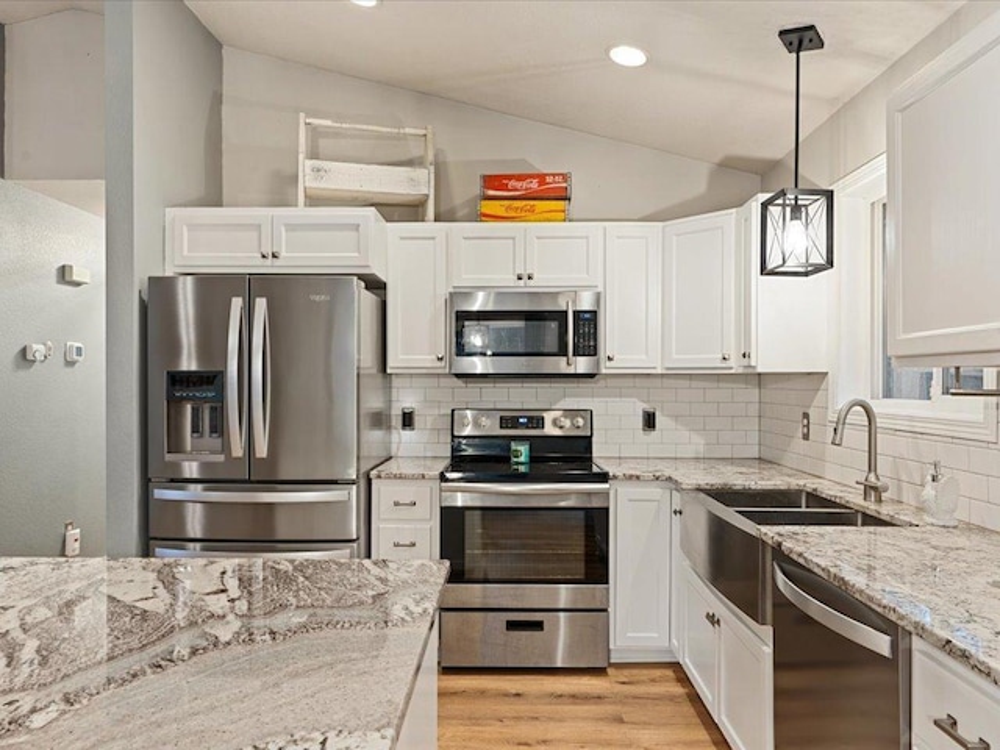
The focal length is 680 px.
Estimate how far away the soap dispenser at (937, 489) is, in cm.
198.0
